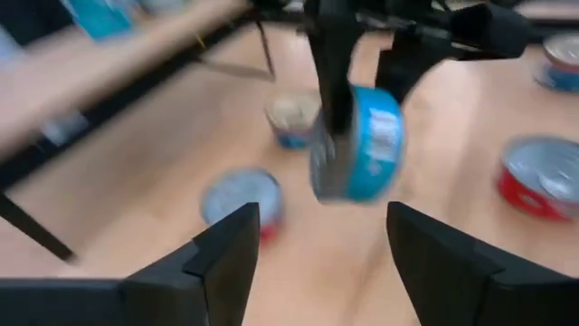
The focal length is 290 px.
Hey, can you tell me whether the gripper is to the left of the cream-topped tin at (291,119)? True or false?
false
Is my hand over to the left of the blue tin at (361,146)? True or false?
true
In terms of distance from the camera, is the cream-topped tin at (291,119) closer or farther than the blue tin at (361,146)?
farther
